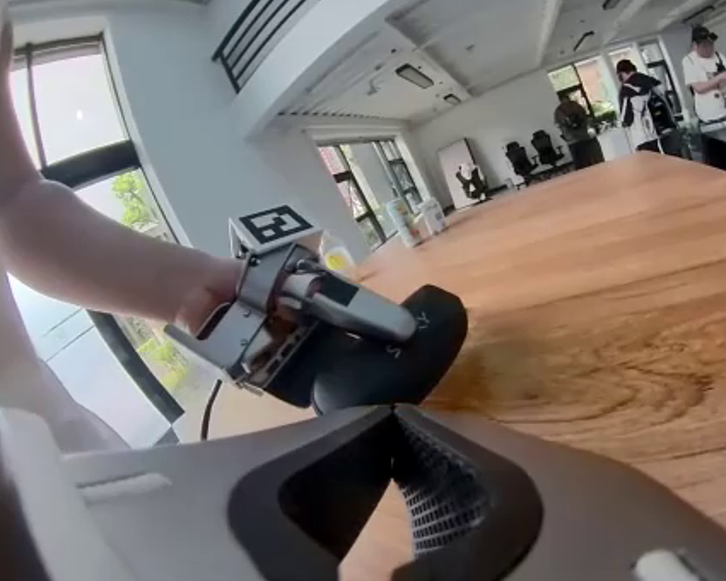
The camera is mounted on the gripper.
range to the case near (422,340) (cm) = 18.5
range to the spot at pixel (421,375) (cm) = 17.7
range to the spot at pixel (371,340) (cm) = 18.8
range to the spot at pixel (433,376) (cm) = 18.1
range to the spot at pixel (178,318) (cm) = 18.4
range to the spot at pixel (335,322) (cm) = 18.9
